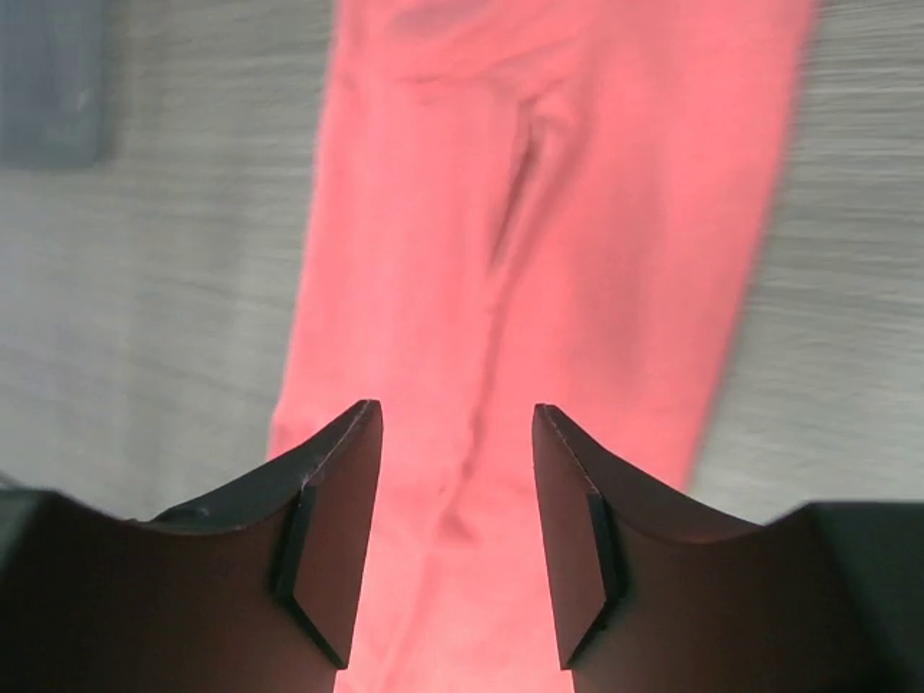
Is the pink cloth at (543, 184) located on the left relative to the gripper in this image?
Nope.
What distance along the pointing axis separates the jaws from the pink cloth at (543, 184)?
Approximately 155 millimeters.
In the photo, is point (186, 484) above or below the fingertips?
Below.
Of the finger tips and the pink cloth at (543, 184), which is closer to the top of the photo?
The pink cloth at (543, 184).
